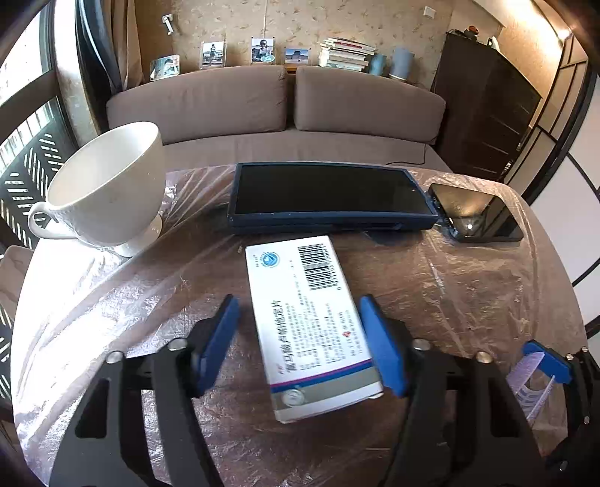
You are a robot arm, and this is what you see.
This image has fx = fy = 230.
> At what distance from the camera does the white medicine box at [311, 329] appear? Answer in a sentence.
The white medicine box at [311, 329] lies at roughly 98 mm from the camera.
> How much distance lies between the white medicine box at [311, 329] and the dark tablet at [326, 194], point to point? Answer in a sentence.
The white medicine box at [311, 329] and the dark tablet at [326, 194] sit about 91 mm from each other.
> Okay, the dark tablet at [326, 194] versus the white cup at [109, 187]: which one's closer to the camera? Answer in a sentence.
Of the white cup at [109, 187] and the dark tablet at [326, 194], the one nearer the lens is the white cup.
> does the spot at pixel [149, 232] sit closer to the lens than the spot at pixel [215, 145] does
Yes.
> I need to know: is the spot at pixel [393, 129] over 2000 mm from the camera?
No.
